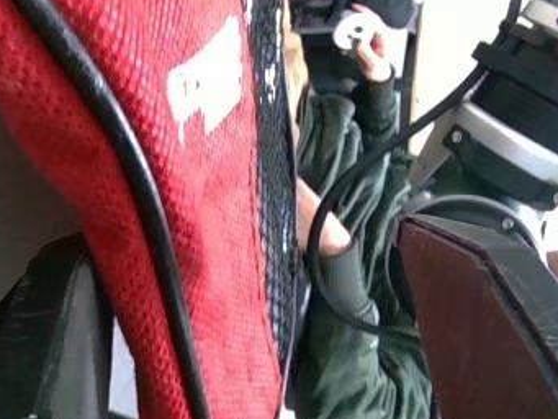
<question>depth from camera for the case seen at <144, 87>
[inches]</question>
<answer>~2.8 inches</answer>
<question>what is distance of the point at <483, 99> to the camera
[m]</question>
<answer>~0.252 meters</answer>
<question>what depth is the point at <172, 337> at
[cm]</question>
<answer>~8.2 centimeters</answer>
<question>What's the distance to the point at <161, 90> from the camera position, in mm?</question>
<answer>~75 millimeters</answer>
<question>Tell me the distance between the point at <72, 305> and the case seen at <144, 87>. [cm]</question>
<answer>~2.6 centimeters</answer>
